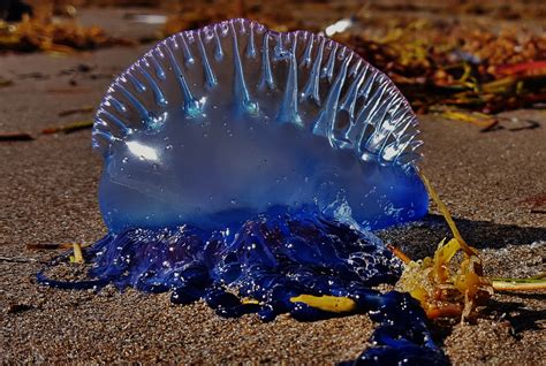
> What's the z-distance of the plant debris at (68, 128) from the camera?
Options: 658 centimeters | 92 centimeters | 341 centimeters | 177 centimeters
92 centimeters
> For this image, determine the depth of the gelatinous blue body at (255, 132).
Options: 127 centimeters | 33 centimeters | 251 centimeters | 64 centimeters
64 centimeters
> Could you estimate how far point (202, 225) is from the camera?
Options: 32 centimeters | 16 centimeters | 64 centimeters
64 centimeters
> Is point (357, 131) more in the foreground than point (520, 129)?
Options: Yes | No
Yes
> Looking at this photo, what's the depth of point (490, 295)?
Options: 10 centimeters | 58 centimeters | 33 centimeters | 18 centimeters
58 centimeters
